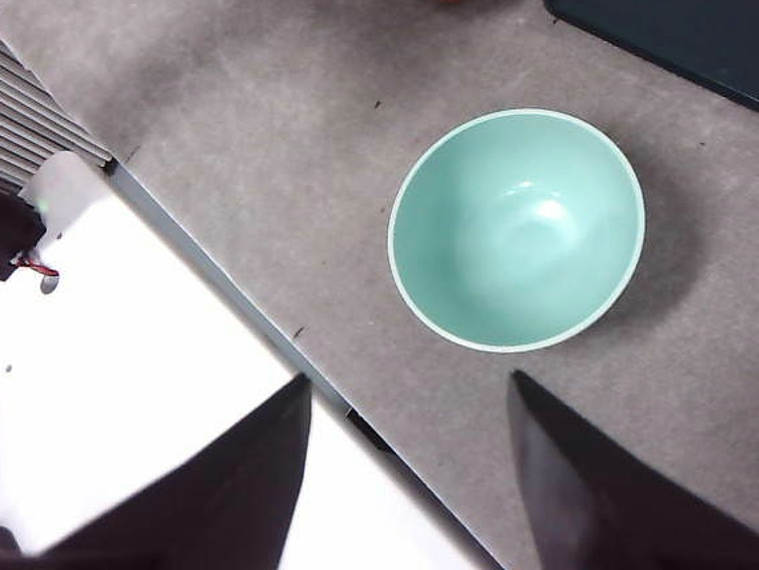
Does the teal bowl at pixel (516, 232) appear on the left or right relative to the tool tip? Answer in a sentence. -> The teal bowl at pixel (516, 232) is positioned to the gripper's right.
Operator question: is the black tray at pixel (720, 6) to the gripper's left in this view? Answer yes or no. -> no
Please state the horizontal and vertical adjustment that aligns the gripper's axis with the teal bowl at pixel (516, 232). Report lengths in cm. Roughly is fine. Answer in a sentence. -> Move the gripper 6 cm to the right and 4 cm down.
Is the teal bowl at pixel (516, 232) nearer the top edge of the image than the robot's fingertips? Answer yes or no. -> Yes.
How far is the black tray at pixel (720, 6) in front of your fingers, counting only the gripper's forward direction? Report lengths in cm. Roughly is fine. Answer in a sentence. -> The fingertips would draw even with the black tray at pixel (720, 6) after a forward move of 25 cm.
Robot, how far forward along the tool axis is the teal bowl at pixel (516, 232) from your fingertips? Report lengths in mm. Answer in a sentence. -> For the fingertips to be even with the teal bowl at pixel (516, 232), the arm must advance 209 mm.
